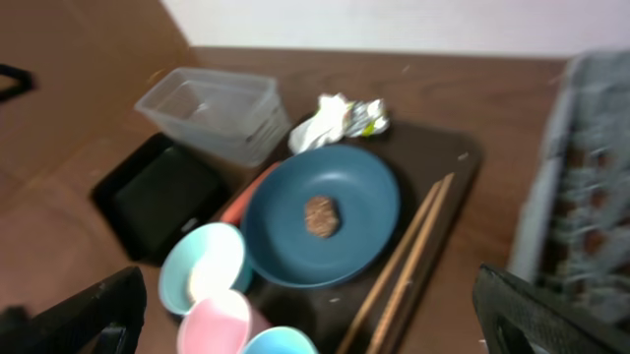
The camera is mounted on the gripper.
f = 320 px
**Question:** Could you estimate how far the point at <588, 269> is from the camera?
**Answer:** 11.4 in.

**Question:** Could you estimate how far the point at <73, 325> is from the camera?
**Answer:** 2.5 in.

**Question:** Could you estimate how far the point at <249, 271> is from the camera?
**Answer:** 16.1 in.

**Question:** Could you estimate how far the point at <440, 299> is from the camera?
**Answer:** 13.1 in.

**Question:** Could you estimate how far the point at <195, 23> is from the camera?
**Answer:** 36.4 in.

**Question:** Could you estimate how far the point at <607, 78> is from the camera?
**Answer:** 13.6 in.

